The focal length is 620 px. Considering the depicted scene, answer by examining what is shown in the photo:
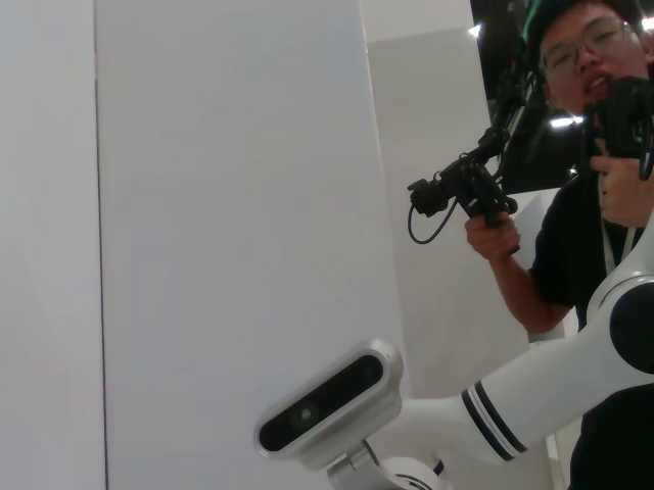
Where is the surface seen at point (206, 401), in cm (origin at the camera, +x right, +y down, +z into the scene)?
(-13.9, 19.0, 77.0)

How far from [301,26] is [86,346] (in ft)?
1.655

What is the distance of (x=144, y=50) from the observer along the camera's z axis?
2.865 feet

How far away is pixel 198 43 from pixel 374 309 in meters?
0.441

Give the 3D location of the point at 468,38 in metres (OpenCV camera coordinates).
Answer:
(0.448, -0.636, 1.897)

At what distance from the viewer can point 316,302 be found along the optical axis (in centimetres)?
77.9

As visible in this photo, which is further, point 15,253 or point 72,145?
point 72,145

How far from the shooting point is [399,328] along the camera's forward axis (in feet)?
2.522

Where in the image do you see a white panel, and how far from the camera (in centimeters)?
[225,204], 81.4 centimeters

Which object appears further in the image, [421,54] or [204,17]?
[421,54]

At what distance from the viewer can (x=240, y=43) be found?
86.0 centimetres

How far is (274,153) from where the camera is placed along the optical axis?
82.2 centimetres

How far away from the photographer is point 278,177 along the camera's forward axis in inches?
32.09

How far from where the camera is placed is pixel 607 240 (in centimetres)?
95.0

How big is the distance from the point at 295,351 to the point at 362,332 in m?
0.086

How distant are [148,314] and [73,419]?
15.2 centimetres

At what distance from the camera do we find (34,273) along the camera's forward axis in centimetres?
66.1
